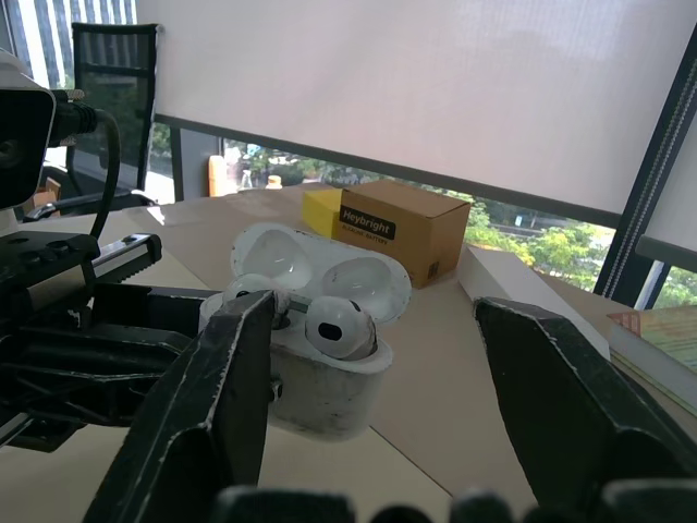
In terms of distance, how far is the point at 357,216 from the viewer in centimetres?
52.5

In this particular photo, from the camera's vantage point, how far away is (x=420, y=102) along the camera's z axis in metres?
0.841

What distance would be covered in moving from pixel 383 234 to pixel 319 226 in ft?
0.447

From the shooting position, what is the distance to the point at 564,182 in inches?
28.54

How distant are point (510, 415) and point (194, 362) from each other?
62mm

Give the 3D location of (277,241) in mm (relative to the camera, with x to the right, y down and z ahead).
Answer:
(-23, -7, 129)

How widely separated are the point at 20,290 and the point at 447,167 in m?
0.794

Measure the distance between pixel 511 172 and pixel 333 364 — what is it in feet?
2.460

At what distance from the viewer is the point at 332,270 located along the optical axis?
0.412 ft

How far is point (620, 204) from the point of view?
681 millimetres

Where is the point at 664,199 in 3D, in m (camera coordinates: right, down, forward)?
(0.433, -0.089, 0.590)

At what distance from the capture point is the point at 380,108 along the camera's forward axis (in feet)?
2.926

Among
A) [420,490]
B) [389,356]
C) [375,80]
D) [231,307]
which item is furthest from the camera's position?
[375,80]

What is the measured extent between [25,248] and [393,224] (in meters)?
0.390

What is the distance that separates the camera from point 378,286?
4.99 inches

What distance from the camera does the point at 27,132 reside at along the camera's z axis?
13.1cm

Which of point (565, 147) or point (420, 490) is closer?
point (420, 490)

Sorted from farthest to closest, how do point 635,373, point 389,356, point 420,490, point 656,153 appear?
point 656,153
point 635,373
point 420,490
point 389,356

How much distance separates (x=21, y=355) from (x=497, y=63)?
0.809m

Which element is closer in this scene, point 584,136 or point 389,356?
point 389,356

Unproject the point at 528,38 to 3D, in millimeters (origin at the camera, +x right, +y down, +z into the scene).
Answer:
(292, -377, 708)

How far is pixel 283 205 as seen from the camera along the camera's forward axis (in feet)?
2.364
